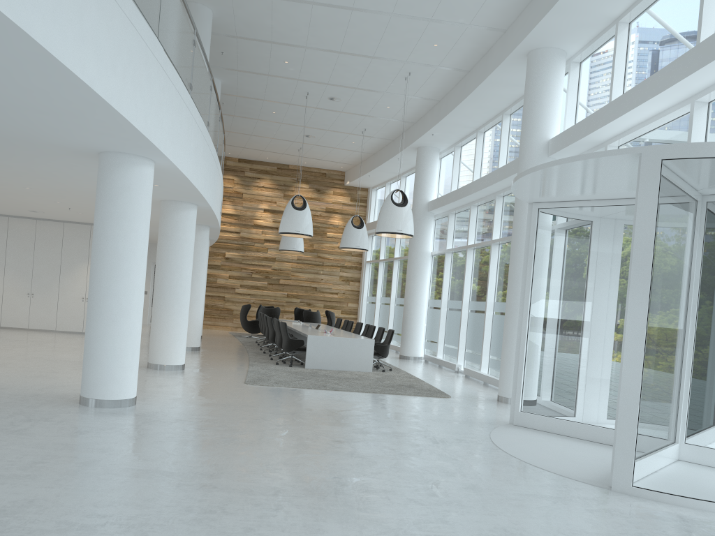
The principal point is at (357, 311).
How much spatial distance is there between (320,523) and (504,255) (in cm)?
1044

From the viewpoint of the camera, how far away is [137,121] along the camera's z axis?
20.5 feet

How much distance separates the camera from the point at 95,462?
5250mm

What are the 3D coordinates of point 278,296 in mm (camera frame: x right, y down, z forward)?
(-3098, -577, 24423)

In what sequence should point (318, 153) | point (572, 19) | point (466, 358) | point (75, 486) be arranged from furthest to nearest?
point (318, 153), point (466, 358), point (572, 19), point (75, 486)

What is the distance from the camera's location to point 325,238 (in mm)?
24720

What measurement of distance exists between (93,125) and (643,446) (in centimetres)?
614

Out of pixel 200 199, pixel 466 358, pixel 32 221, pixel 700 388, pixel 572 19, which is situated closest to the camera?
pixel 700 388

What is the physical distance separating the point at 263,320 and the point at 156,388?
8897 millimetres

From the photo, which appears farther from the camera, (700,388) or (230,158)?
(230,158)

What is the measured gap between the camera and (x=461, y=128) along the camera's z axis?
15.7m

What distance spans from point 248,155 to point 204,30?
12088 millimetres

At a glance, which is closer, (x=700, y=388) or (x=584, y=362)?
(x=700, y=388)

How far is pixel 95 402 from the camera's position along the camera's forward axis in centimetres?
750

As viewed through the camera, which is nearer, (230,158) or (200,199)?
(200,199)

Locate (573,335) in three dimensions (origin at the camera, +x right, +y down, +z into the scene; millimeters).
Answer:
(2866, 325, 8211)

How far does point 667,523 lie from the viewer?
4.91m

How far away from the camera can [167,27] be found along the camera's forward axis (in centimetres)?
721

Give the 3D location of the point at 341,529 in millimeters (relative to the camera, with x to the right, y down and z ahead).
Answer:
(-111, 1478, 4186)

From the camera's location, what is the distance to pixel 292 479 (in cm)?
522

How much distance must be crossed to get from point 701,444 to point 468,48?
9333 mm

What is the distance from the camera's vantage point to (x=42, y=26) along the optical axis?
4.21m

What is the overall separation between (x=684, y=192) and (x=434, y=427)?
4.09 m
